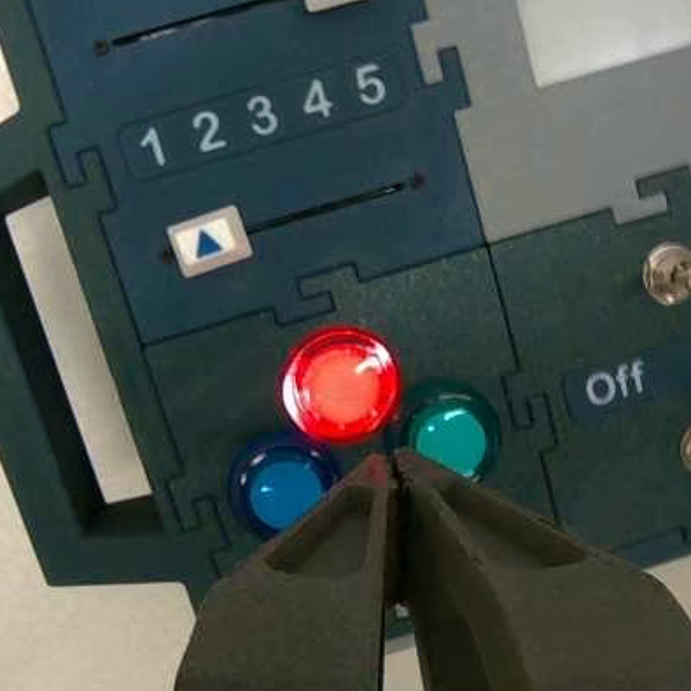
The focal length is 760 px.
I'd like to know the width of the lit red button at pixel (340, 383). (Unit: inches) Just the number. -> 1.3
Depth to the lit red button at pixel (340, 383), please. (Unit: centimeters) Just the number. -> 20.6
